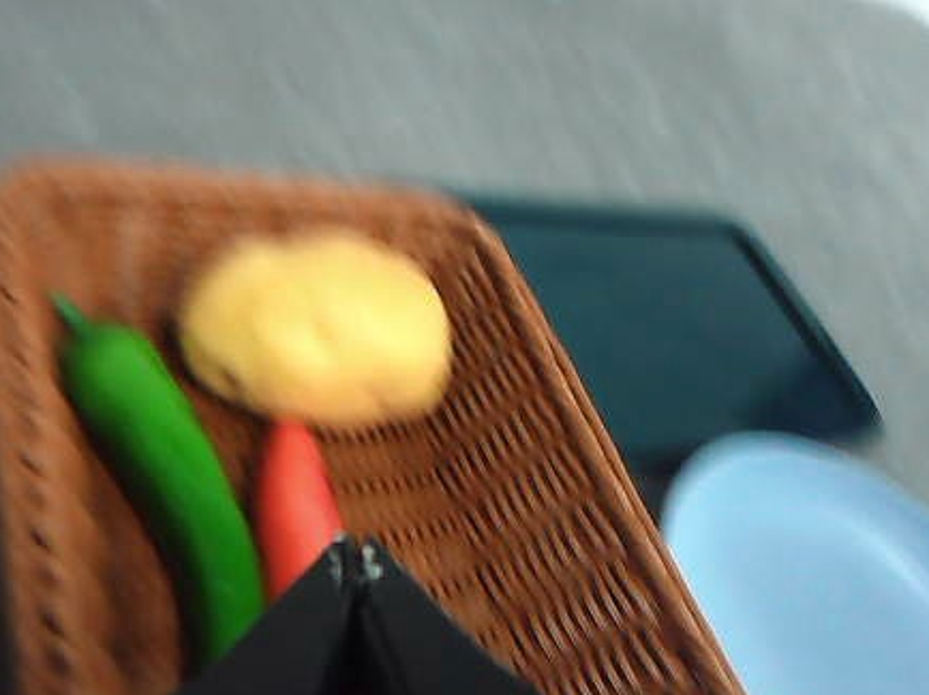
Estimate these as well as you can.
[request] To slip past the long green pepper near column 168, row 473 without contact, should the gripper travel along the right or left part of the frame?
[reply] Right.
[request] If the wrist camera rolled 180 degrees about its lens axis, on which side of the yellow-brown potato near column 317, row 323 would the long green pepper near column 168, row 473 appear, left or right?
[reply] Right.
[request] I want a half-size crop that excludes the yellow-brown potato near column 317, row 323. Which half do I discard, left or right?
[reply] Left.
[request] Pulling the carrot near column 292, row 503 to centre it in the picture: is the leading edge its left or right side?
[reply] Right.
